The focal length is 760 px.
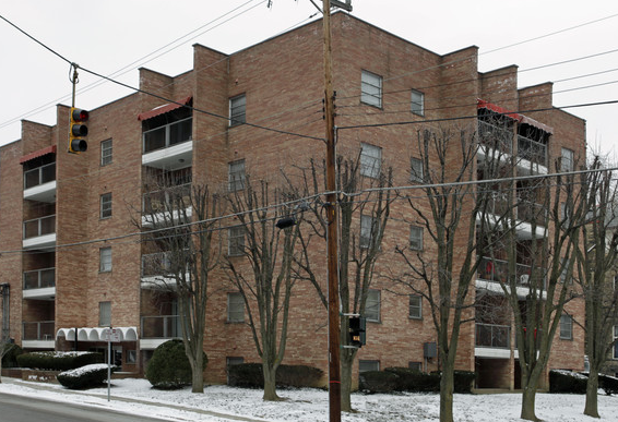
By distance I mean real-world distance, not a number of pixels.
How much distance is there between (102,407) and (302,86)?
1494cm

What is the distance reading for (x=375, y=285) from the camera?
31015 mm

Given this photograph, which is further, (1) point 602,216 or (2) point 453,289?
(2) point 453,289

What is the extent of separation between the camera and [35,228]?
4418cm

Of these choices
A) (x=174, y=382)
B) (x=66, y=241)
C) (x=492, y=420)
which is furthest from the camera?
(x=66, y=241)

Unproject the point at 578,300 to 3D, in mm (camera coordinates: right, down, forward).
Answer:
(14328, 4768, 40604)

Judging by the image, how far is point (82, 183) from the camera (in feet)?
133

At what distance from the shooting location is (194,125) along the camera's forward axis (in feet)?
109

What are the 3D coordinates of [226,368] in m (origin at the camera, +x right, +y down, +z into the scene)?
(-3.59, 6.84, 32.89)

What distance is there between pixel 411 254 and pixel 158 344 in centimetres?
1199

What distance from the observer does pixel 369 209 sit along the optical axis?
2924 centimetres

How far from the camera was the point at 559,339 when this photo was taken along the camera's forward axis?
3909cm

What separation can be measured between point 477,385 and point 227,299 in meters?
12.8

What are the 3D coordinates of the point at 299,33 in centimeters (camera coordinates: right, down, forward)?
(-39, -747, 3189)

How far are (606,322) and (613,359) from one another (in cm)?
3427

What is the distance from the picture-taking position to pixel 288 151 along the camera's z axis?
31261 mm

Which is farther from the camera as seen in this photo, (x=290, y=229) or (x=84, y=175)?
(x=84, y=175)

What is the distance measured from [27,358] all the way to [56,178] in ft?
33.7

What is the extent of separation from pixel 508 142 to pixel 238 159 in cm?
1282

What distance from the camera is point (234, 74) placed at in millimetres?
34682

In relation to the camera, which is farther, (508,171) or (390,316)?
(390,316)

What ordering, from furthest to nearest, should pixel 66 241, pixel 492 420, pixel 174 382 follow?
pixel 66 241 > pixel 174 382 > pixel 492 420

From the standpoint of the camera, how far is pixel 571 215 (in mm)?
23320
